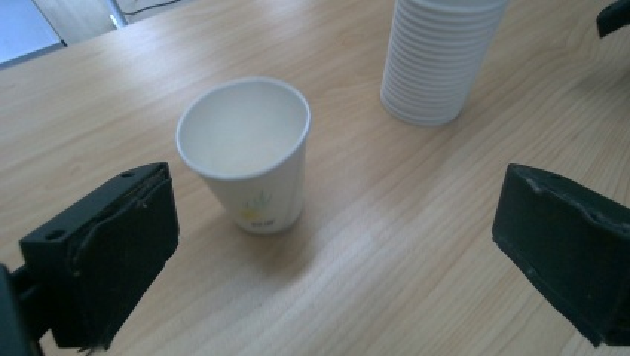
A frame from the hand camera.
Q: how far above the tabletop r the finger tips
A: 114 millimeters
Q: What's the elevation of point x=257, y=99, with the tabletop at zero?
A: 70 millimeters
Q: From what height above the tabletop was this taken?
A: 197 millimeters
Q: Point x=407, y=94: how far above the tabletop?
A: 28 millimeters
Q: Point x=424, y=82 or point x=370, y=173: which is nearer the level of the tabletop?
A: point x=370, y=173
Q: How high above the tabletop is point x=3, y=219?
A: 0 millimeters
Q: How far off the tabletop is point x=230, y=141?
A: 53 millimeters
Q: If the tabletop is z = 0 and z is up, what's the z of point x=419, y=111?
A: 16 millimeters
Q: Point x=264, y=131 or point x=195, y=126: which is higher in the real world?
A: point x=195, y=126
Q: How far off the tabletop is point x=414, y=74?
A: 47 millimeters
